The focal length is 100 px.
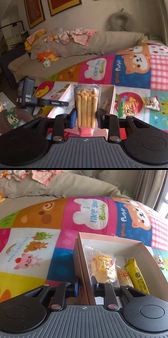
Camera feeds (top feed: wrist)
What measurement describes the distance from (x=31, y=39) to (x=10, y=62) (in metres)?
0.737

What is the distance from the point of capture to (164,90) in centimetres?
32.5

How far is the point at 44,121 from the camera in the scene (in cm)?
7.9

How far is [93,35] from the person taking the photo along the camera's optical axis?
1.093m

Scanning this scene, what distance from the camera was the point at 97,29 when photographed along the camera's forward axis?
121.2 cm

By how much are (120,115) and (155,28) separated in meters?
1.167

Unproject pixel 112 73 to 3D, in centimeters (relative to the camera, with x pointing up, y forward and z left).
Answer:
(5.3, 47.2, -14.4)

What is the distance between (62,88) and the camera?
1.930ft

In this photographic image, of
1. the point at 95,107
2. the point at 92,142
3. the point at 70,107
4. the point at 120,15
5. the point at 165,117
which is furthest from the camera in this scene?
the point at 120,15

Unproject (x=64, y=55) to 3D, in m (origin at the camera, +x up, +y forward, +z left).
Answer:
(0.456, 1.490, 0.312)

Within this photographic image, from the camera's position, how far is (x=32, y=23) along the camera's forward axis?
1.769 metres

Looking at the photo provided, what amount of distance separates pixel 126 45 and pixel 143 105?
823 mm

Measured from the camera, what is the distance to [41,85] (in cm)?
75.1

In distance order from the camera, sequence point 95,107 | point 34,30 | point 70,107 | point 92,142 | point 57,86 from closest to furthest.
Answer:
point 92,142, point 95,107, point 70,107, point 57,86, point 34,30

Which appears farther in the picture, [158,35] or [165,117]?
[158,35]

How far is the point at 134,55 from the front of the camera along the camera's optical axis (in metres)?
0.443

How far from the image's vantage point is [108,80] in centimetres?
47.9

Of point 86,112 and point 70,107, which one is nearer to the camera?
point 86,112

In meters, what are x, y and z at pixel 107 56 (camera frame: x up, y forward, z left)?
(0.161, 0.538, -0.135)

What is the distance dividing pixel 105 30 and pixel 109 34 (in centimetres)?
21.9

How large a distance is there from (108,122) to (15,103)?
6.478ft

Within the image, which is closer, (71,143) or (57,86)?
(71,143)

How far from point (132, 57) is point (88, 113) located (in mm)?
438
